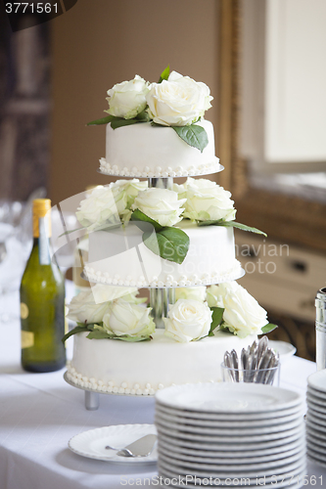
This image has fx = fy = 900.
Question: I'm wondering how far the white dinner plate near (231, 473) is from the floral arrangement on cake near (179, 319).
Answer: approximately 0.3 m

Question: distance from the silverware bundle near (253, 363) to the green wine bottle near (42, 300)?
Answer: approximately 0.5 m

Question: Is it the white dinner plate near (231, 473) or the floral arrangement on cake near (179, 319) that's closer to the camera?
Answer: the white dinner plate

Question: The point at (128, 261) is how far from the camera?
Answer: approximately 1.4 m

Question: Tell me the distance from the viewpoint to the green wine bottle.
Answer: approximately 1.6 m

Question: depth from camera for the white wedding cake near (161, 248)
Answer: approximately 1.4 m

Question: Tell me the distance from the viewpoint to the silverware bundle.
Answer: approximately 1.3 m

